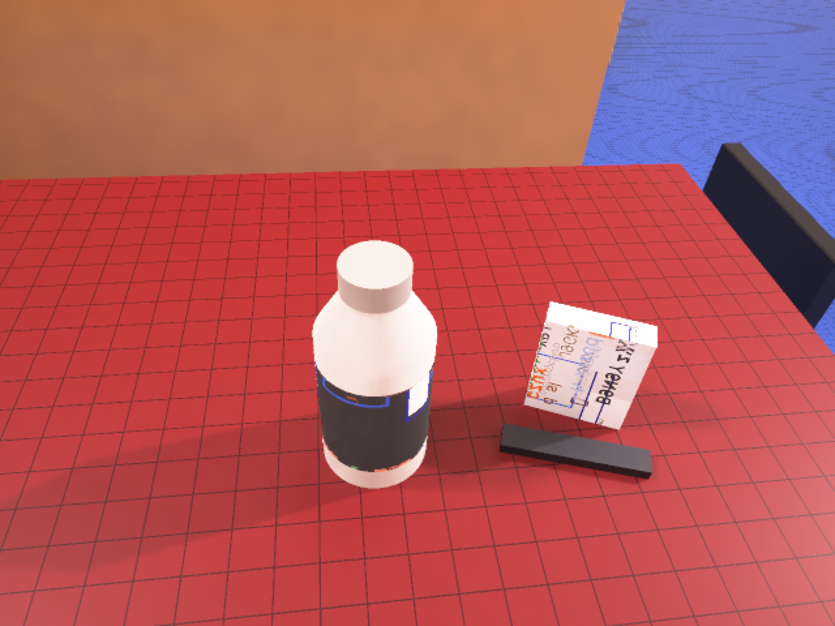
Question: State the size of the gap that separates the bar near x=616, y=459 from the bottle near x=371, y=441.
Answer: 0.039 metres

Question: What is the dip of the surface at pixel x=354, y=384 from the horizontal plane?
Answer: 90 deg

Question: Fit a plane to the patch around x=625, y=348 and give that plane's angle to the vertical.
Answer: 0 deg

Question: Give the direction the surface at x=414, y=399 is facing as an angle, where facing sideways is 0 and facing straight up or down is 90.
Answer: 0 deg

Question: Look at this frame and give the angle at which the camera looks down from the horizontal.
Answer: 44 deg

